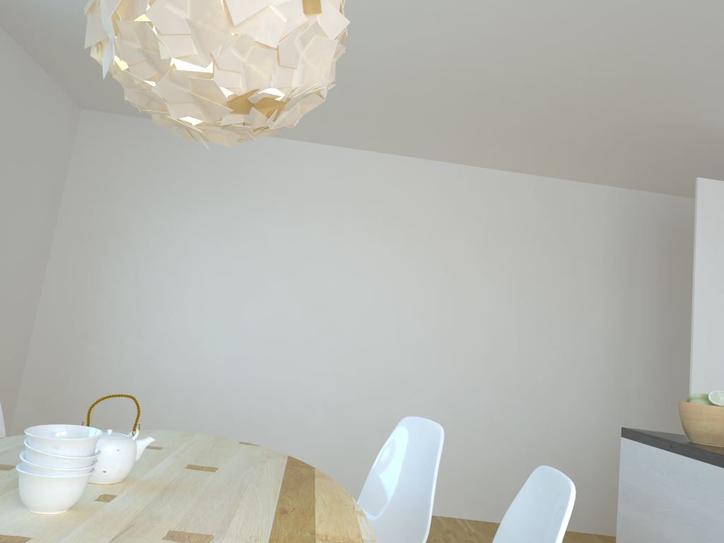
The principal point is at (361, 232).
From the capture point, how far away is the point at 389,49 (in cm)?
333

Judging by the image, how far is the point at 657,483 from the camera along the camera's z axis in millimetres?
2299

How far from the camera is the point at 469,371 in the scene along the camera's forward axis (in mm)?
4824

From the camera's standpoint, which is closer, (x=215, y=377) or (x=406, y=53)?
(x=406, y=53)

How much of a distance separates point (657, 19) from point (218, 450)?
8.30ft

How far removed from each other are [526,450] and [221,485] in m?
3.61

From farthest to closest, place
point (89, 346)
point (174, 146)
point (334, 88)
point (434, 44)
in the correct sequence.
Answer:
point (174, 146), point (89, 346), point (334, 88), point (434, 44)

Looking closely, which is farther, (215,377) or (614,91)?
(215,377)

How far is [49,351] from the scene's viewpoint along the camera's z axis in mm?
4615

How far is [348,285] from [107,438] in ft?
11.0

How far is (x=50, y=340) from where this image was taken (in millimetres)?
4627

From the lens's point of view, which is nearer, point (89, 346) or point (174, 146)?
point (89, 346)

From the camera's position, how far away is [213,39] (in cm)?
132

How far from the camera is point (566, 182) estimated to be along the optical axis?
515 cm

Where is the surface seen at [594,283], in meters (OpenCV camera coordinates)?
(1.87, 0.42, 5.02)

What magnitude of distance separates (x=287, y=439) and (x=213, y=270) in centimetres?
138

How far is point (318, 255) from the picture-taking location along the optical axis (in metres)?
4.89

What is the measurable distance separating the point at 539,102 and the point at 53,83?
10.9 ft

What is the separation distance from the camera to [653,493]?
7.60 ft

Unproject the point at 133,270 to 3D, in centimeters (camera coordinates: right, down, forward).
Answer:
(-174, 29, 476)

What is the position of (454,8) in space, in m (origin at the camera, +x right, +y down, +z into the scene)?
(0.43, -1.02, 2.86)

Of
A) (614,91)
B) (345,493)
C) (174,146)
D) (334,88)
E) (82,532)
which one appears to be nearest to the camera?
(82,532)

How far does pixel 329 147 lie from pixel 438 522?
2.92 m
